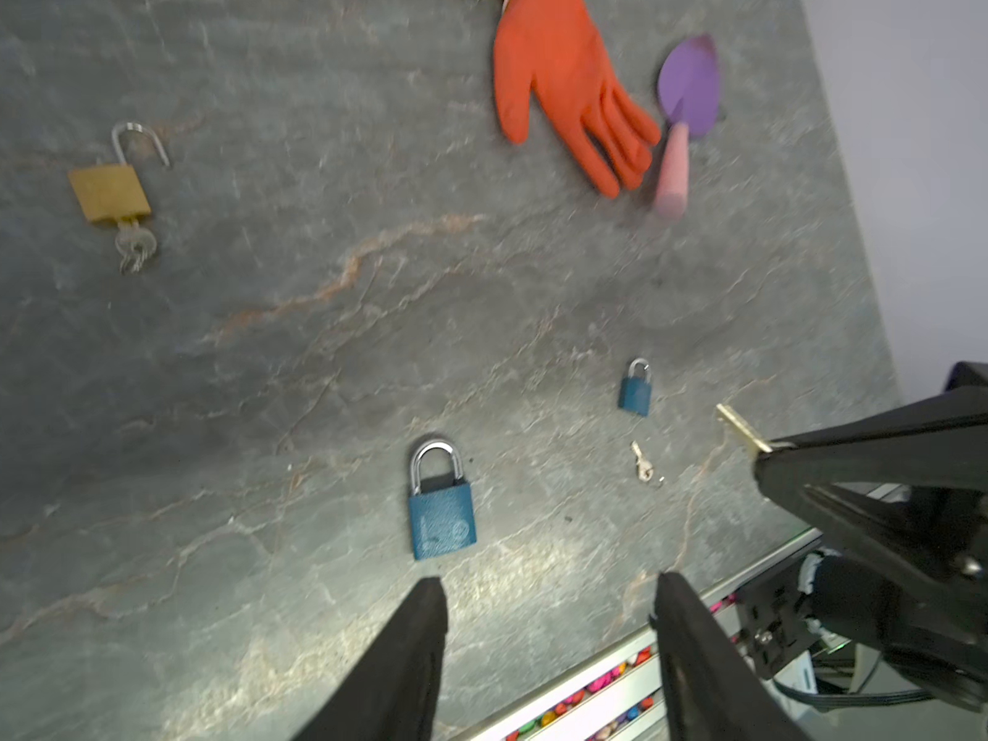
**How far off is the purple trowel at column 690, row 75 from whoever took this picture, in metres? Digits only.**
0.406

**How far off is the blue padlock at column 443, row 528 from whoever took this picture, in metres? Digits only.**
0.245

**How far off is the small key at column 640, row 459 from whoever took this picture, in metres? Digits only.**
0.329

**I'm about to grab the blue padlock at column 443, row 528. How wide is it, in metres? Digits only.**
0.036

